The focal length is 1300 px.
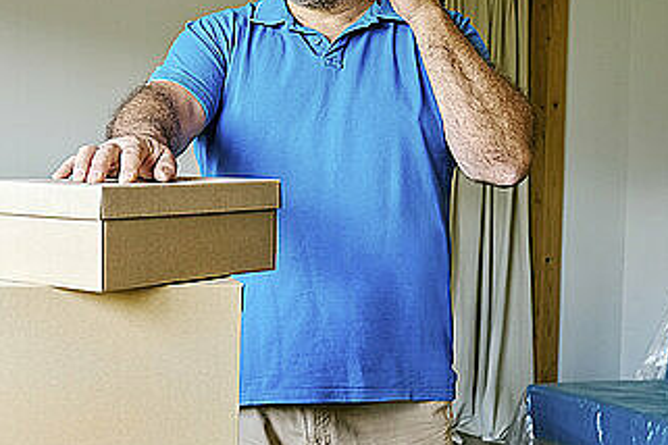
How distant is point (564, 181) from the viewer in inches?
219

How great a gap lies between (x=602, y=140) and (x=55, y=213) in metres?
4.61

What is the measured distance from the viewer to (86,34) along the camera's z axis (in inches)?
171

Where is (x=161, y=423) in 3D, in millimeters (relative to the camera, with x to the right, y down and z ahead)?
(-182, 212, 1366)

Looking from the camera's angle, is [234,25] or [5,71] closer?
[234,25]

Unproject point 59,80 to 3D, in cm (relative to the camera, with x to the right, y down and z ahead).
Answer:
(-92, -48, 430)

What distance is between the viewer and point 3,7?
164 inches

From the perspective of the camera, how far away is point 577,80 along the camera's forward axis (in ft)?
18.2

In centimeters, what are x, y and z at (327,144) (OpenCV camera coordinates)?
(-1, -11, 182)

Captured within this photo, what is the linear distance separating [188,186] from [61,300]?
6.9 inches

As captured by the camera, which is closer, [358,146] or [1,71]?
[358,146]

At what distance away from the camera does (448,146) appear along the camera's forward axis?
1.85 m

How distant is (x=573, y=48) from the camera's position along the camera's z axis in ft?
18.1

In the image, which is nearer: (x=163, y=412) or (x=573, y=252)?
(x=163, y=412)

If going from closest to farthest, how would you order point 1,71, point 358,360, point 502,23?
point 358,360
point 1,71
point 502,23

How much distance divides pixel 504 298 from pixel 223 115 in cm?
374

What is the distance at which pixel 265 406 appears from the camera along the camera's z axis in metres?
1.84

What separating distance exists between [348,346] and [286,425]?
0.15 meters

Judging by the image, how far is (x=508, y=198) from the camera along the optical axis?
548cm

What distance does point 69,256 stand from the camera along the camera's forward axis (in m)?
1.27

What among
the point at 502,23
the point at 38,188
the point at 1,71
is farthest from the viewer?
the point at 502,23

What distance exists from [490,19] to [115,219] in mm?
4438

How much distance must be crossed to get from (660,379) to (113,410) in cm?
381
